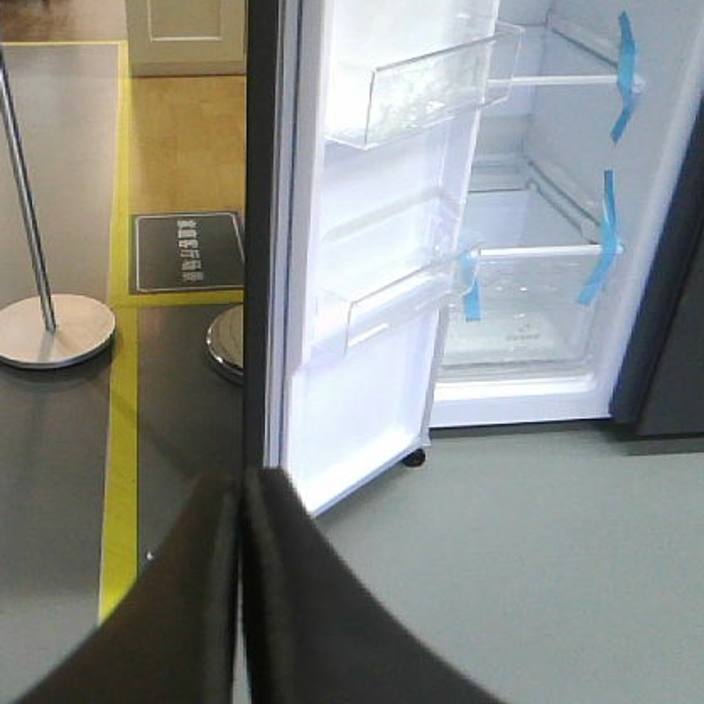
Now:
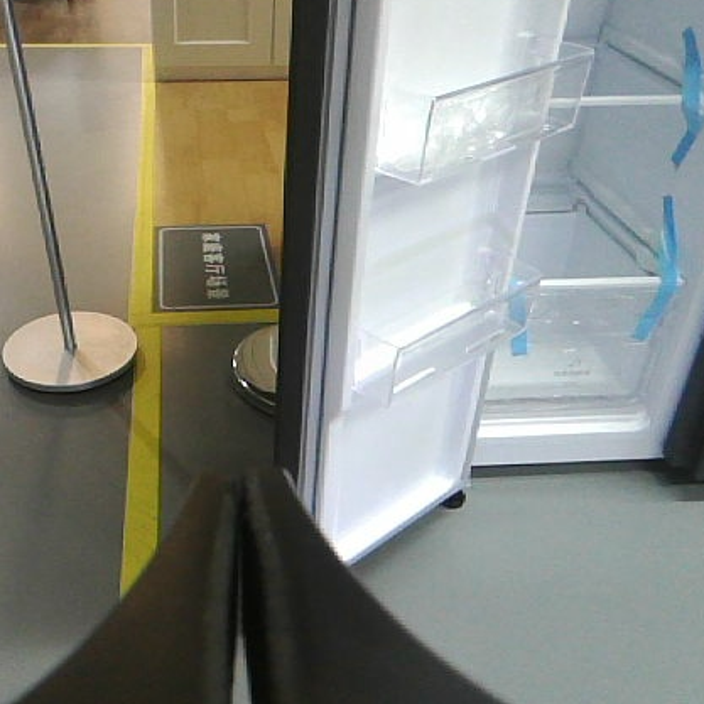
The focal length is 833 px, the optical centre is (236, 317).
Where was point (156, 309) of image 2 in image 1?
[133, 291]
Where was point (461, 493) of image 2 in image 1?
[421, 452]
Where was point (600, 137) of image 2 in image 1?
[548, 118]
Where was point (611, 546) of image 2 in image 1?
[561, 497]
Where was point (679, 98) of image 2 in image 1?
[615, 78]
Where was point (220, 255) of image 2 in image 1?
[194, 241]
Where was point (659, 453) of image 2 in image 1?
[605, 412]
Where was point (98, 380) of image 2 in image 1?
[78, 357]
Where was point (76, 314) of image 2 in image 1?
[56, 297]
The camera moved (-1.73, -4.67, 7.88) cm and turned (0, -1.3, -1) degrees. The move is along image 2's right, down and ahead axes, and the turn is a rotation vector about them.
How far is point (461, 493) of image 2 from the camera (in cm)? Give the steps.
In image 1: (421, 452)
Lens distortion: small
Corrected for the turn = (421, 452) rotated by (0, 1.3, 1) degrees = (439, 456)
Parallax in y = 456 - 493 = -37 px
Pixels from centre = 456 - 317 = 139 px
Depth = (focal length · move down - pixels from centre · move ahead) / parallax = (833 · (-4.67) - 139 · 7.88) / (-37) = (-3890.11 - 1095.32) / (-37) = -4985.43 / (-37) = 134.7 cm
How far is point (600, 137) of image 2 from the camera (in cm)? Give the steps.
In image 1: (548, 118)
Lens distortion: small
Corrected for the turn = (548, 118) rotated by (0, 1.3, 1) degrees = (573, 122)
Parallax in x = 573 - 600 = -27 px
Pixels from centre = 573 - 236 = 337 px
Depth = (focal length · move right - pixels from centre · move ahead) / parallax = (833 · (-1.73) - 337 · 7.88) / (-27) = (-1441.09 - 2655.56) / (-27) = -4096.65 / (-27) = 151.7 cm
